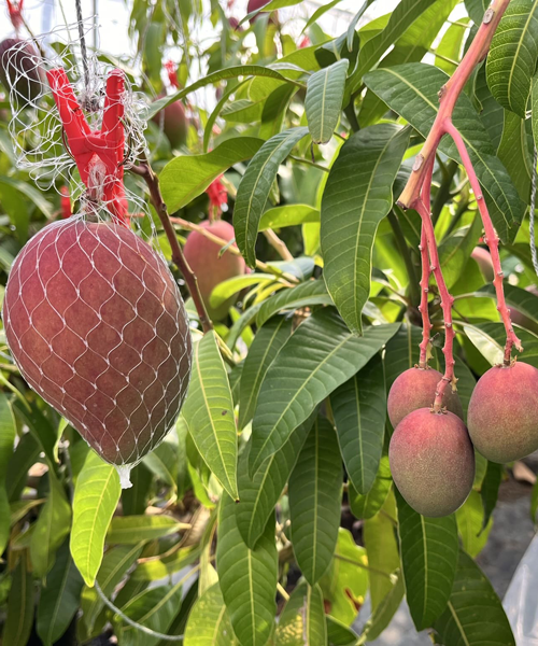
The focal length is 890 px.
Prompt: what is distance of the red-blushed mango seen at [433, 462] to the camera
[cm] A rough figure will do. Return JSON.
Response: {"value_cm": 56}

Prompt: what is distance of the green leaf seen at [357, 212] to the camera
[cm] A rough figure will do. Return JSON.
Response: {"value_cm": 67}

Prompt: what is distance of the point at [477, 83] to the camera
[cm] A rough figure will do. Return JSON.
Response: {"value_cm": 73}

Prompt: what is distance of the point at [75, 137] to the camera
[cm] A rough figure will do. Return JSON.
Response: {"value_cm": 58}

